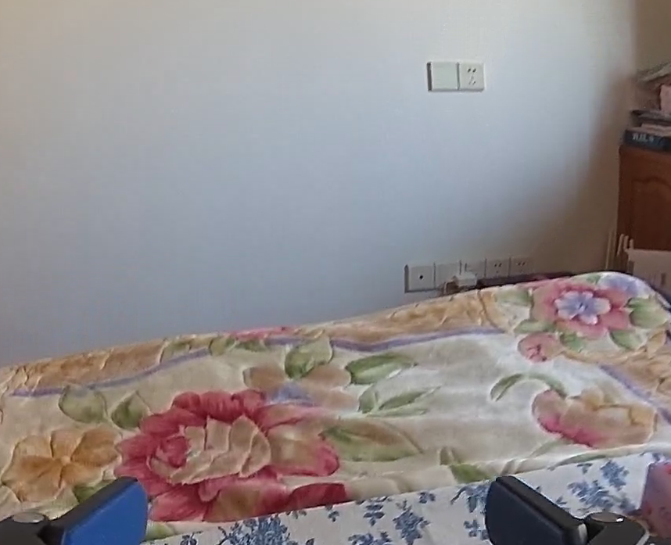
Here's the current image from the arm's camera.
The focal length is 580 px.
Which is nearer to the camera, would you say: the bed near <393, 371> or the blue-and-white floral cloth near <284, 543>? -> Measured from the camera, the closer of the bed near <393, 371> and the blue-and-white floral cloth near <284, 543> is the blue-and-white floral cloth.
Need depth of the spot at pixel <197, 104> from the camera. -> The z-distance from the camera to the spot at pixel <197, 104> is 148 centimeters.
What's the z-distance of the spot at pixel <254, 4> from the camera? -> The depth of the spot at pixel <254, 4> is 143 centimeters.
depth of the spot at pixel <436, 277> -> The depth of the spot at pixel <436, 277> is 174 centimeters.
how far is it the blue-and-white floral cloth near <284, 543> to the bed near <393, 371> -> The real-world distance between the blue-and-white floral cloth near <284, 543> and the bed near <393, 371> is approximately 36 centimeters.
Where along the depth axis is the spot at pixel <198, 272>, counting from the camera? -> The spot at pixel <198, 272> has a depth from the camera of 161 centimeters.
